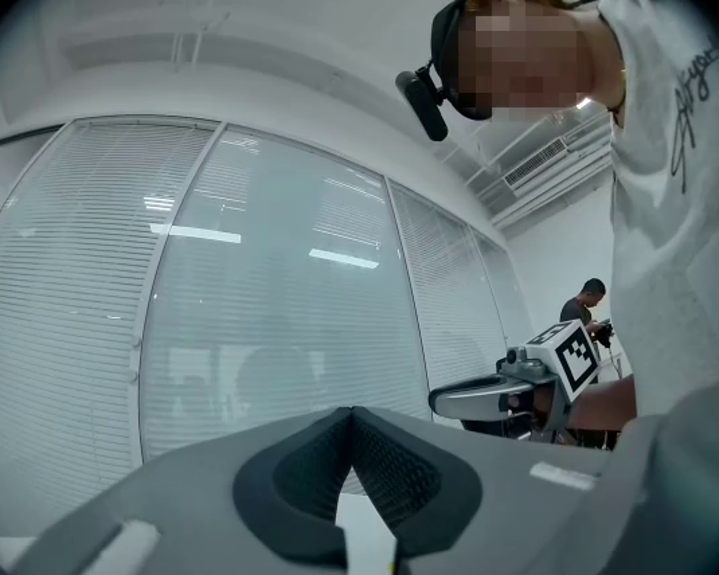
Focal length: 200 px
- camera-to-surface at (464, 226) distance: 187.2 cm
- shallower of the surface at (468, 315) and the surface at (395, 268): the surface at (395, 268)
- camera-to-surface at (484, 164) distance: 227.3 cm
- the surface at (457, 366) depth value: 101.8 cm
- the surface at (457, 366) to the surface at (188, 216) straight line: 143.9 cm
